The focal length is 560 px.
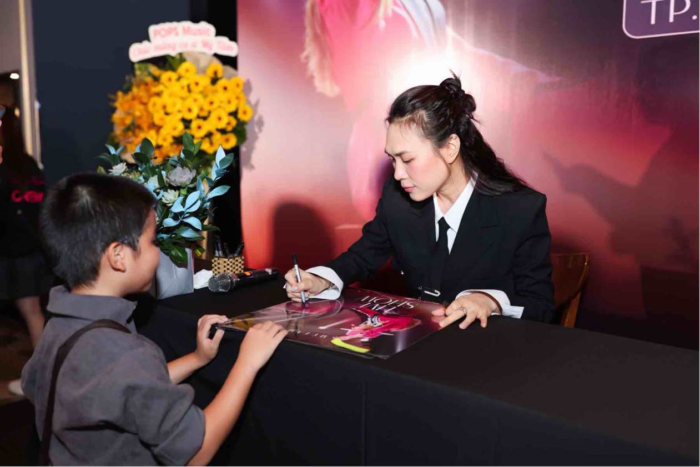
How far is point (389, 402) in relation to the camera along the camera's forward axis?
1.03m

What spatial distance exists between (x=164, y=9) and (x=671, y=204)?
326cm

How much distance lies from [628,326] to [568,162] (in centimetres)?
78

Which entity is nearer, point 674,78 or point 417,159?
point 417,159

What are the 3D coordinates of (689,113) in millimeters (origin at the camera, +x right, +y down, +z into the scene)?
(1351, -478, 2250)

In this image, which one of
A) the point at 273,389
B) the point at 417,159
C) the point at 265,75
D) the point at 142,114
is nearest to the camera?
the point at 273,389

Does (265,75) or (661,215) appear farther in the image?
(265,75)

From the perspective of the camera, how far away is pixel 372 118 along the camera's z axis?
3.26 m

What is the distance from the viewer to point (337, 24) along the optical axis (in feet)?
10.8

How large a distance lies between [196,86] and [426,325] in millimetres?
2149

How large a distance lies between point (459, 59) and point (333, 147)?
0.93m

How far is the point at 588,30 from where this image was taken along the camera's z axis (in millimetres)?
2457

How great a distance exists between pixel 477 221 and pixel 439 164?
215mm

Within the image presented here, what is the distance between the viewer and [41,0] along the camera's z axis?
3.37 m

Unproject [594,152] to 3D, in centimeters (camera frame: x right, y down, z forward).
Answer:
(108, -36, 250)

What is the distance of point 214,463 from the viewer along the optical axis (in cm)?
142

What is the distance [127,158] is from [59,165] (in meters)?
0.78

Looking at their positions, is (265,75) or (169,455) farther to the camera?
(265,75)

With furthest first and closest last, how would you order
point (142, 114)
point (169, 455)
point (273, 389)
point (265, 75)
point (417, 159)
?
point (265, 75) → point (142, 114) → point (417, 159) → point (273, 389) → point (169, 455)

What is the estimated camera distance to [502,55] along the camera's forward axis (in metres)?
2.73

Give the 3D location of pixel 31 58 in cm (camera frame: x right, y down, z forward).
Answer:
(-190, -105, 338)

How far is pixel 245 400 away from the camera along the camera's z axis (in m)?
1.23

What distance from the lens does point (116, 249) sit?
112 centimetres
